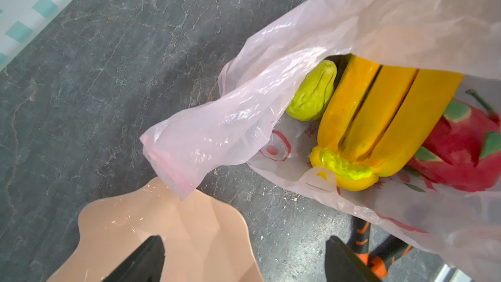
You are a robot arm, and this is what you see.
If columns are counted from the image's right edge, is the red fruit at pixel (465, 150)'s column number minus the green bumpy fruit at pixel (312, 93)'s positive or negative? negative
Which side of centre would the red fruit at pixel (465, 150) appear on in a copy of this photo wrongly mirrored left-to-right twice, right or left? right
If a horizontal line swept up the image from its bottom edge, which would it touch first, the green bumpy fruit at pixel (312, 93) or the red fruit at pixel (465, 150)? the red fruit
